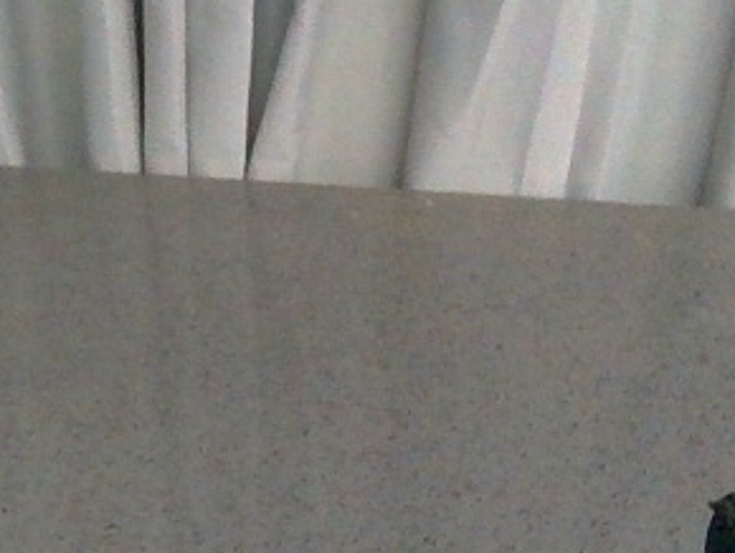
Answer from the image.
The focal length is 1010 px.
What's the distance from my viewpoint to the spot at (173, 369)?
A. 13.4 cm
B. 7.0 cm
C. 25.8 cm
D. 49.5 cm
D
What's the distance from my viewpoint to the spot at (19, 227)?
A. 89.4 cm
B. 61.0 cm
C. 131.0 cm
B
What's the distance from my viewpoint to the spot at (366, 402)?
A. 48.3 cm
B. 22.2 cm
A
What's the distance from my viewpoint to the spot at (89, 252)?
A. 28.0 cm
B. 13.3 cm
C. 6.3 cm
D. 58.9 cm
D
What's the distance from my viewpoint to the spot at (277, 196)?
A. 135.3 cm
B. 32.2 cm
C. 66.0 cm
C
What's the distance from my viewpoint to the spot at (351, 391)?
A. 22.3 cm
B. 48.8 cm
B
